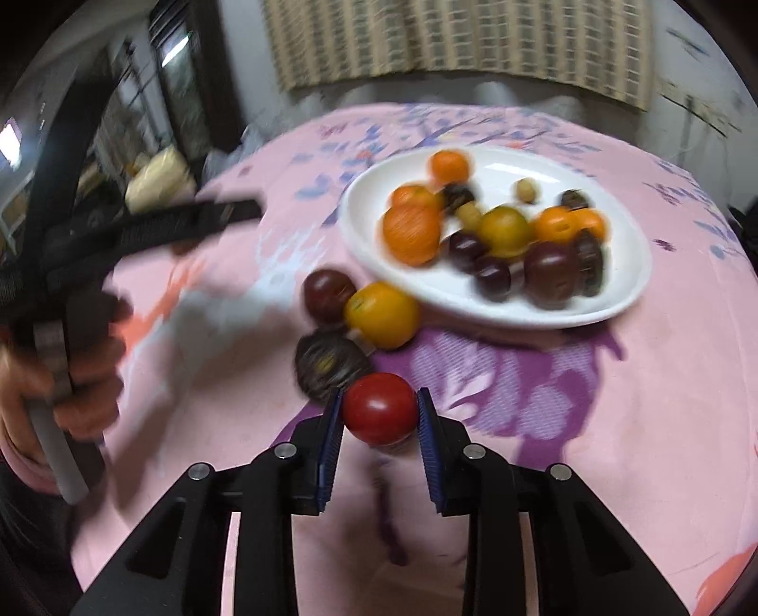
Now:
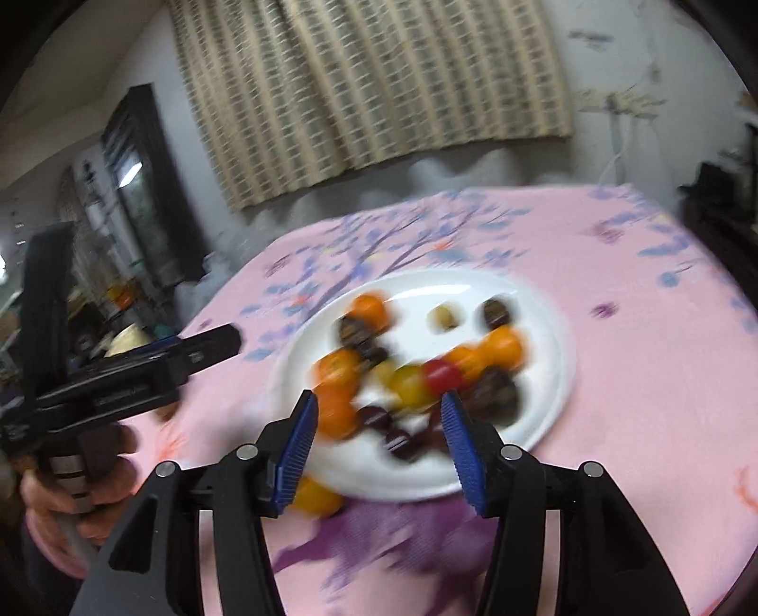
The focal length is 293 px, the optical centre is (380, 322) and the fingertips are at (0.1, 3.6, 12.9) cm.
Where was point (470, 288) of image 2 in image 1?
[551, 179]
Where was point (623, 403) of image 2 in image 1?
[682, 319]
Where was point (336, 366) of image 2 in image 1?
[422, 193]
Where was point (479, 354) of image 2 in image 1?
[572, 219]
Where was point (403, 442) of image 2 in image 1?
[496, 270]
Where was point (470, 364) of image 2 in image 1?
[563, 224]
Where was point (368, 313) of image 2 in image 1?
[449, 166]
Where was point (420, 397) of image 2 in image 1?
[514, 240]
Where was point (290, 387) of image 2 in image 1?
[356, 212]
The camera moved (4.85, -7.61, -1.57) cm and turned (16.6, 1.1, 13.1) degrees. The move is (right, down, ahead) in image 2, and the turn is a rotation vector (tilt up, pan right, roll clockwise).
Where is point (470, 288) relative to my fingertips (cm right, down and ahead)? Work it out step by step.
Same point in image 1: (551, 179)
Lens distortion: too large to triangulate
Estimated depth ≈ 30.3 cm
Right of the camera ≈ 9.6 cm
Down from the camera ≈ -3.7 cm
From the fingertips = (right, down, depth) - fingertips = (9.6, -3.7, 30.3) - (0.1, 3.6, 12.9) = (9.5, -7.3, 17.4) cm
Between the fingers? no
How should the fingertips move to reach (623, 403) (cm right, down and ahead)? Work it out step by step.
Same point in image 1: (682, 319)
Lens distortion: too large to triangulate
Estimated depth ≈ 15.7 cm
Right of the camera ≈ 18.3 cm
Down from the camera ≈ 6.1 cm
From the fingertips = (right, down, depth) - fingertips = (18.3, 6.1, 15.7) - (0.1, 3.6, 12.9) = (18.2, 2.5, 2.8) cm
Between the fingers? no
